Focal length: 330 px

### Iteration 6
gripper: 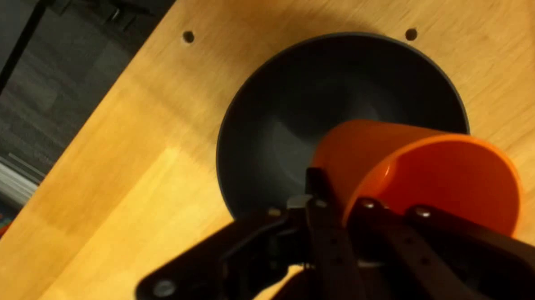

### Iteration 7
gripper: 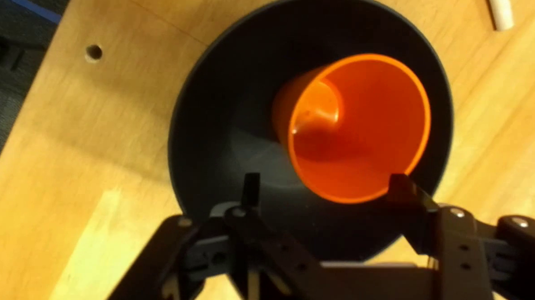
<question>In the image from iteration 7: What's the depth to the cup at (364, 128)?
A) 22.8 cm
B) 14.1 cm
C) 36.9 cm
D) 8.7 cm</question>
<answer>A)</answer>
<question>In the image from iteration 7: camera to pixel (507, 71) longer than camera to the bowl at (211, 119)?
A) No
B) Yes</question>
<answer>B)</answer>
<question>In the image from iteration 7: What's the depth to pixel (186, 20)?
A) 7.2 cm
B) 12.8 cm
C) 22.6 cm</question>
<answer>C)</answer>
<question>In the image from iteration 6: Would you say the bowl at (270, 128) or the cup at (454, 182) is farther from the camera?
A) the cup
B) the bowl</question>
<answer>B)</answer>
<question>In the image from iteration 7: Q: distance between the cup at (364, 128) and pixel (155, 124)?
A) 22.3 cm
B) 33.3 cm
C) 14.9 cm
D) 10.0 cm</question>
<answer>C)</answer>
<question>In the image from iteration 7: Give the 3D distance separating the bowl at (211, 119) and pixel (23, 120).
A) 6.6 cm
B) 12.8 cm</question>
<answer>B)</answer>
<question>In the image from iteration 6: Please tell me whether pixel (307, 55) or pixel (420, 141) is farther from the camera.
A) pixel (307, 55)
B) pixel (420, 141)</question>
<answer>A)</answer>
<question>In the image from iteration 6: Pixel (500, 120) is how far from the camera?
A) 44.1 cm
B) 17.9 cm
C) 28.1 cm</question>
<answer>C)</answer>
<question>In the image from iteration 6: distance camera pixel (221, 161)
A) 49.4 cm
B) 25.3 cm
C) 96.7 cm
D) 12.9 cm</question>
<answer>B)</answer>
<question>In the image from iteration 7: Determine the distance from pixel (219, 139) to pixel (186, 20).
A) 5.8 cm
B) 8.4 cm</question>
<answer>B)</answer>
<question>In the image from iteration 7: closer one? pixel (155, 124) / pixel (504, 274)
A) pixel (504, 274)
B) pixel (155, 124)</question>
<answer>A)</answer>
